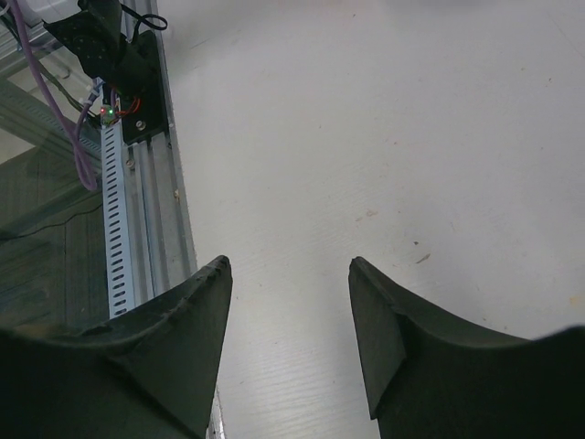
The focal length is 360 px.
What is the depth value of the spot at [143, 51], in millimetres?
About 544 millimetres
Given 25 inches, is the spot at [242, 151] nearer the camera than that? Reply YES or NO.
YES
